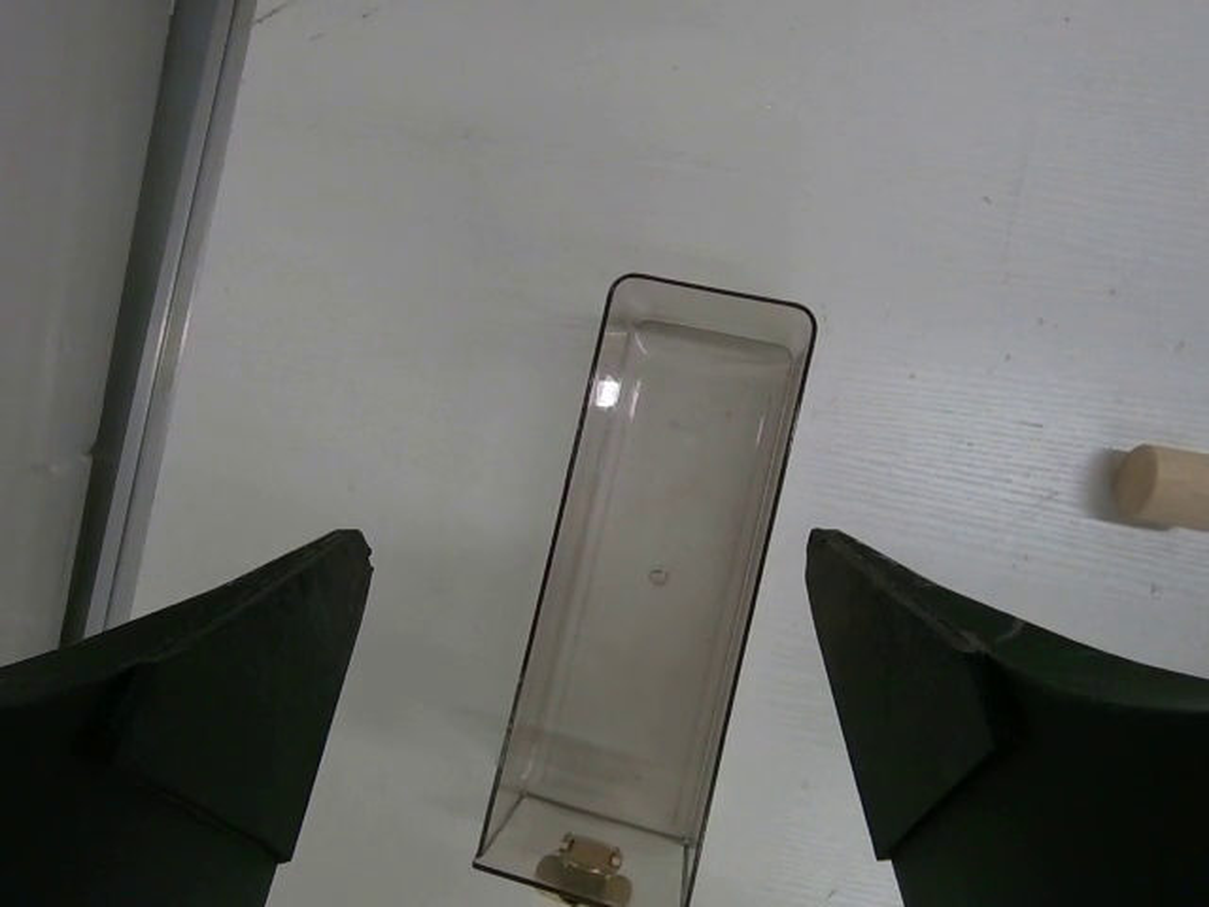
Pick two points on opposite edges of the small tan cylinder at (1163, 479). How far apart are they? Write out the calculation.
True span ≈ 2.9 cm
Edge pixels: (1160, 523), (1166, 448)
Span in pixels = √((1166 - 1160)² + (523 - 448)²) = 75 px
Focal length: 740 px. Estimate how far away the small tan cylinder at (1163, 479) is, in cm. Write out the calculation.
Distance = focal length × true span / span in pixels = 740 × 2.9 / 75 = 28.6 cm
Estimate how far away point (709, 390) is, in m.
0.33
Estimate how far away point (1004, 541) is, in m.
0.31
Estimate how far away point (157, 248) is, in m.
0.43
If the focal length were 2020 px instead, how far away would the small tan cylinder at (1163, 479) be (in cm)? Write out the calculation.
Distance = focal length × true span / span in pixels = 2020 × 2.9 / 75 = 78.1 cm
